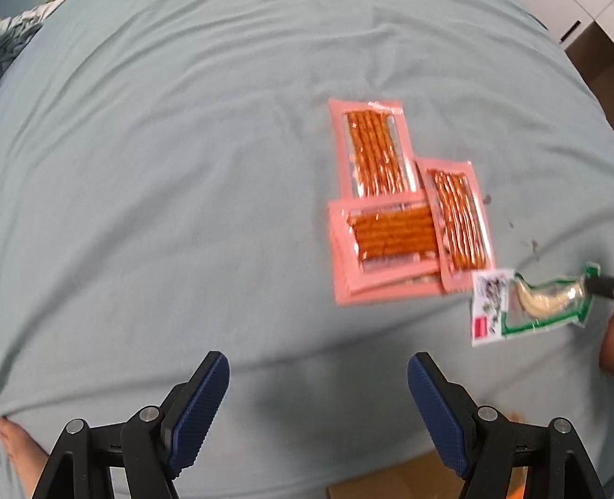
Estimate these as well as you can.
### Depth to pixel <186, 485>, please. Answer in mm. No need to be exact. Leave out the unit.
163

### I'd like the distance from the camera to pixel <92, 164>. Answer in mm. No need to be exact. Leave out the unit.
211

### Which lies at the greater depth: pixel <250, 480> or the pack at <531, 303>?
pack at <531, 303>

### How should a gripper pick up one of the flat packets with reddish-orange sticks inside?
Gently, by its edge, without crushing the sticks.

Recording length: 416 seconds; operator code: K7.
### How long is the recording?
416 seconds

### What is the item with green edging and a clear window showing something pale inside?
It is a small sealed plastic packet.

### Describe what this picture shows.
Several small sealed packets lie on a wrinkled grey-blue cloth, with dark gripper fingers in the foreground and part of a cardboard box at the bottom.

